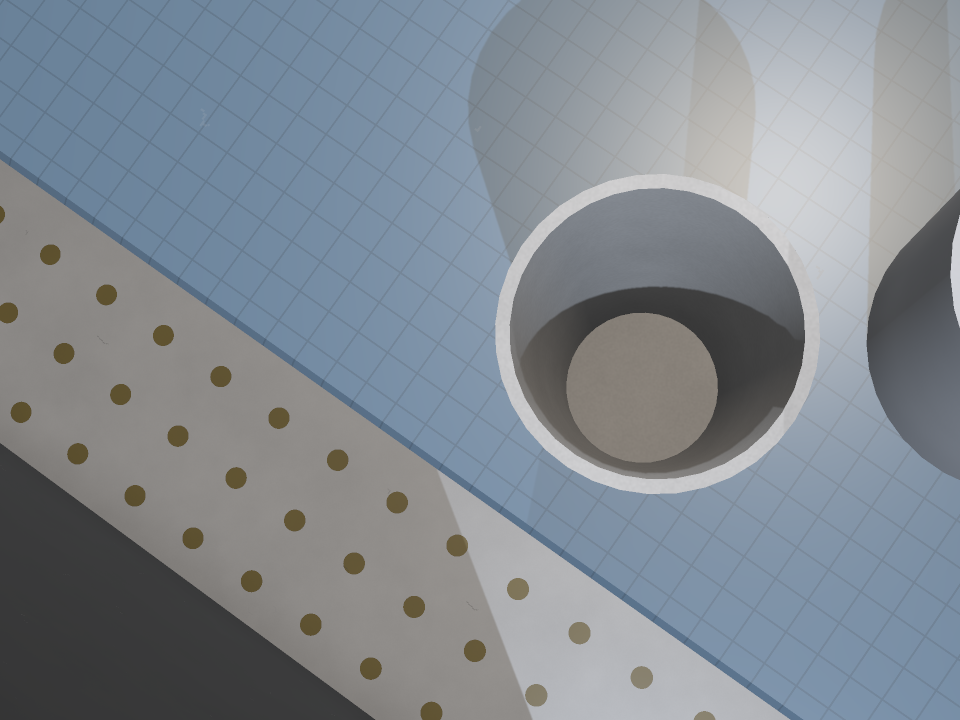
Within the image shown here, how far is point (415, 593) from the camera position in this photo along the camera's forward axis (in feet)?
3.862

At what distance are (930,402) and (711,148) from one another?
103mm

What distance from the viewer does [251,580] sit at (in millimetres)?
1186

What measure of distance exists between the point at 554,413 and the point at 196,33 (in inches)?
6.41

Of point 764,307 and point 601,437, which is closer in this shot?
point 764,307

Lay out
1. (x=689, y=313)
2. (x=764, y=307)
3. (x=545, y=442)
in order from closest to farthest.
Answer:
(x=545, y=442) → (x=764, y=307) → (x=689, y=313)

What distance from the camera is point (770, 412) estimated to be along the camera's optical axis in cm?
34.9

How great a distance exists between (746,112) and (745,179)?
19mm

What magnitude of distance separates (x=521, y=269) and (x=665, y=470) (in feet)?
0.215

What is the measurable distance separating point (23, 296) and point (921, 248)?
0.951m

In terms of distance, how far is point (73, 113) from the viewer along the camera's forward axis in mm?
467

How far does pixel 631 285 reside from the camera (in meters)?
0.417

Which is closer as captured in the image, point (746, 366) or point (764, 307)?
point (764, 307)

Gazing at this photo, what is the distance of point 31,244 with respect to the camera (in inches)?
48.37

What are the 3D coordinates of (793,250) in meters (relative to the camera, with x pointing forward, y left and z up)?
(0.339, -0.064, 0.022)

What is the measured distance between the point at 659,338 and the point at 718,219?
9.6 cm

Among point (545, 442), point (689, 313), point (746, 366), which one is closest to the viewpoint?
point (545, 442)

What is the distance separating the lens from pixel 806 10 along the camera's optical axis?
456 millimetres

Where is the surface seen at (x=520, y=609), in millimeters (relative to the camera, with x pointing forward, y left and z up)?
(1171, -29, -177)

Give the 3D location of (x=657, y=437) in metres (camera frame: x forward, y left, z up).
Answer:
(0.440, -0.047, -0.021)

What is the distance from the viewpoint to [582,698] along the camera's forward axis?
1.160 m

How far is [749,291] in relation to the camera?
1.228ft
